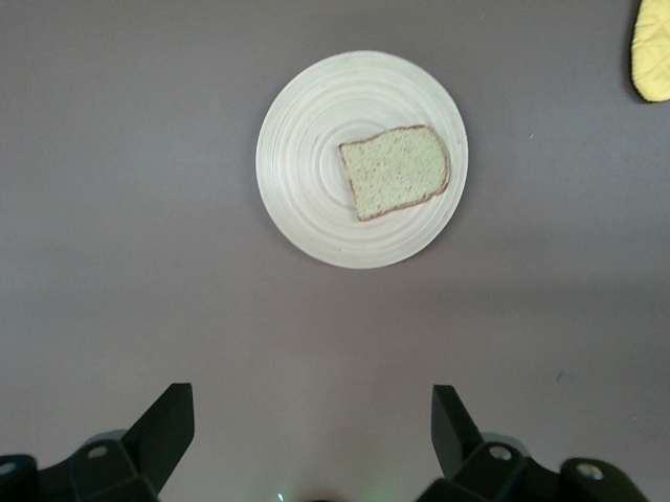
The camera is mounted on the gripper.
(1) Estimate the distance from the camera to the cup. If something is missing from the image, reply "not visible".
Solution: not visible
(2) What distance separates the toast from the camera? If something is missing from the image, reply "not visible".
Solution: roughly 578 mm
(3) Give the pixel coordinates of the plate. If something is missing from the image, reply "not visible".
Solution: <313, 177>
